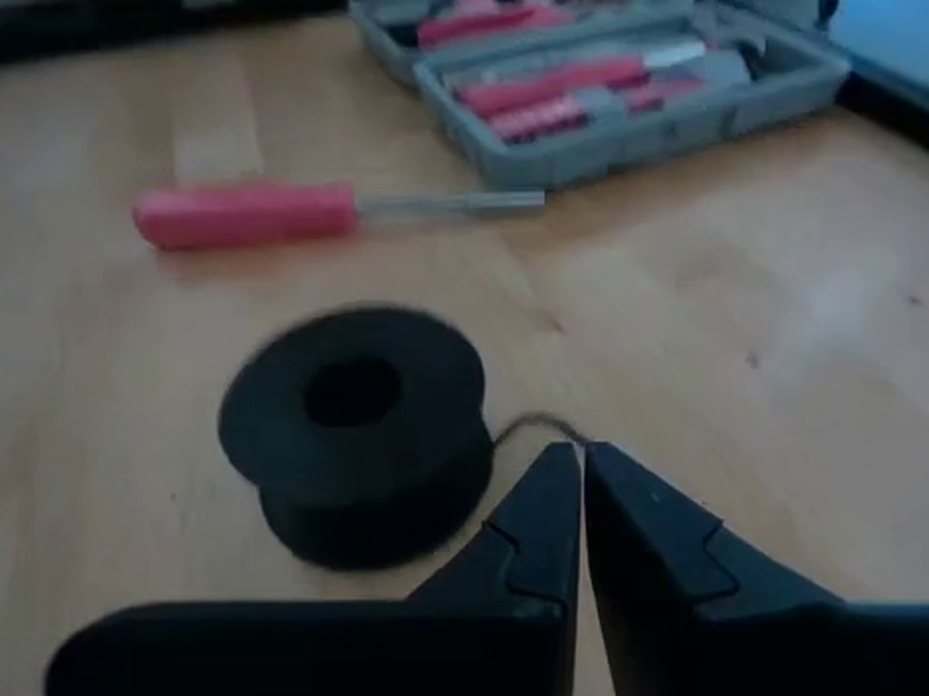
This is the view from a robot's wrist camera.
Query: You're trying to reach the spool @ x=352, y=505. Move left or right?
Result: Left, judging by the image.
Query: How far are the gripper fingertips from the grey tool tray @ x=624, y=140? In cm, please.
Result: Something like 21.4 cm.
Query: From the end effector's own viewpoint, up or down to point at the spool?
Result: Go down to aim at the spool.
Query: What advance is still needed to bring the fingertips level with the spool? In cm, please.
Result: Estimated 2.9 cm.
